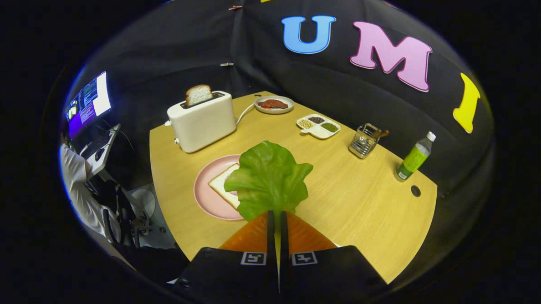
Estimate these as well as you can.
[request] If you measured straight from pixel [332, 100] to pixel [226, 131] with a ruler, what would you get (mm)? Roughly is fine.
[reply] around 515 millimetres
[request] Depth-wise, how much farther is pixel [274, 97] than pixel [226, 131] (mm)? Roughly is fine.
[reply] around 272 millimetres
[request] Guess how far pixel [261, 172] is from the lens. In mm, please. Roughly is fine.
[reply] around 169 millimetres
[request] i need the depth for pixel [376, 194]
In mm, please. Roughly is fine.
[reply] around 324 millimetres
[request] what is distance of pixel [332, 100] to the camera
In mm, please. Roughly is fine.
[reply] around 640 millimetres
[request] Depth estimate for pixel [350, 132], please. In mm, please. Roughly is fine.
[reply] around 559 millimetres
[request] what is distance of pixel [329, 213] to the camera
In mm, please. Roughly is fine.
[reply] around 297 millimetres
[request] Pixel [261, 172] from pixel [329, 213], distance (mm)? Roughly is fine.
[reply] around 237 millimetres
